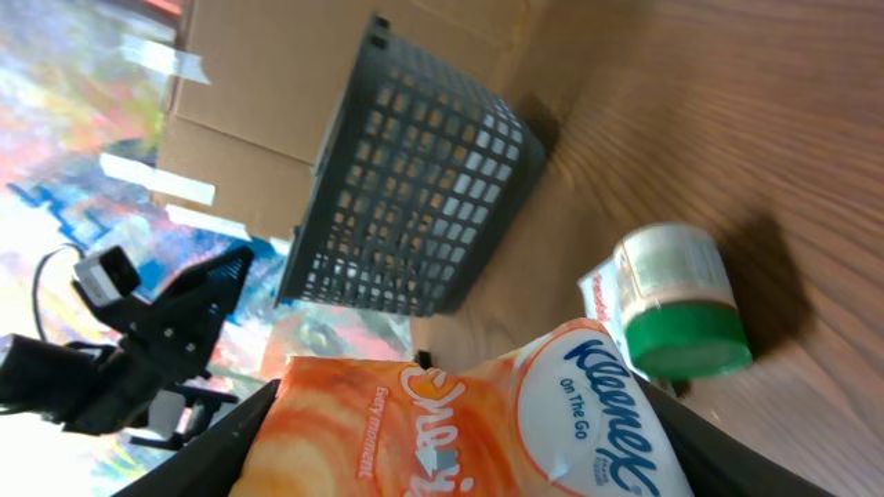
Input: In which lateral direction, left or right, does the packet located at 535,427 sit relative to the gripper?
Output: Right
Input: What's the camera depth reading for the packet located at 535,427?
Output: 72mm
